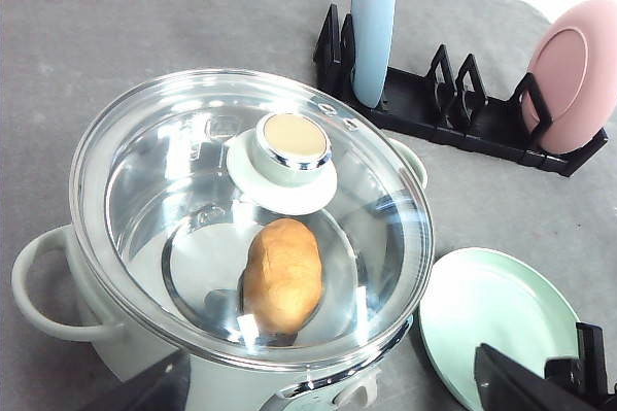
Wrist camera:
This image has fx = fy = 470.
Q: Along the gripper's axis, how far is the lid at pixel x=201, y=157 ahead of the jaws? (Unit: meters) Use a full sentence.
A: The remaining forward travel before the fingers are even with the lid at pixel x=201, y=157 is 0.284 meters.
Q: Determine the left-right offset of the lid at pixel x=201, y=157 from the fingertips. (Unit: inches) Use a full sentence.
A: The lateral move that lines the hand up with the lid at pixel x=201, y=157 is 4.4 inches to the left.
